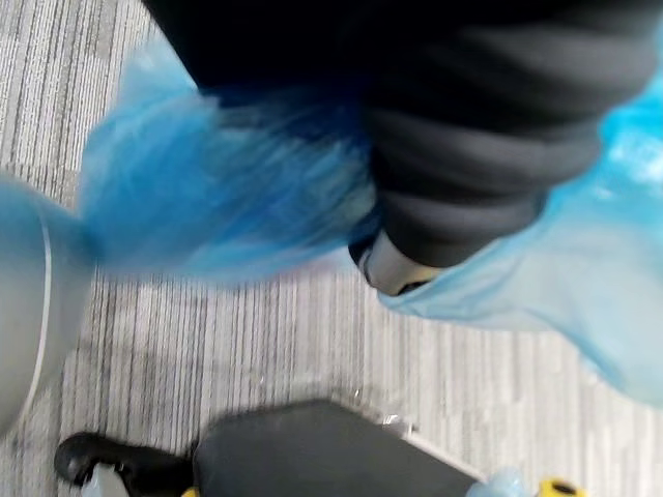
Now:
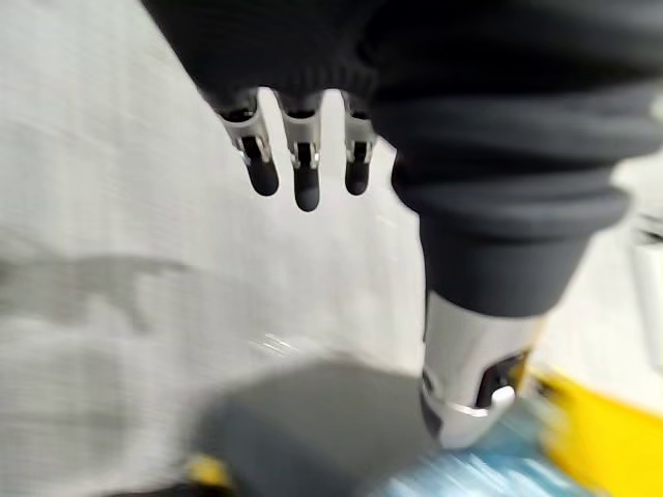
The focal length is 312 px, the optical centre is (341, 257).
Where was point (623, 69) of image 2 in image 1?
on the gripper
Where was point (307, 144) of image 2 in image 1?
moved
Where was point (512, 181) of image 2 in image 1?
on the gripper
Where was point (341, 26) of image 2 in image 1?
on the gripper
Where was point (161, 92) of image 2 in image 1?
hidden
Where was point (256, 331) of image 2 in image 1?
[255, 368]
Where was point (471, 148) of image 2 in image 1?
on the gripper
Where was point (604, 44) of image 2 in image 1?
on the gripper
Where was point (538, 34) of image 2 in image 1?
on the gripper
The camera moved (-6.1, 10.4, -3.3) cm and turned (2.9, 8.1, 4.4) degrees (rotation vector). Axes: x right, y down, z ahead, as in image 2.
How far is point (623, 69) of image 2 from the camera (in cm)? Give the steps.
In image 1: it moves with the camera, so can't triangulate
Depth ≈ 4.2 cm
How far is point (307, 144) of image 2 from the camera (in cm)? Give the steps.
In image 1: it moved, so can't triangulate
Depth ≈ 18.1 cm
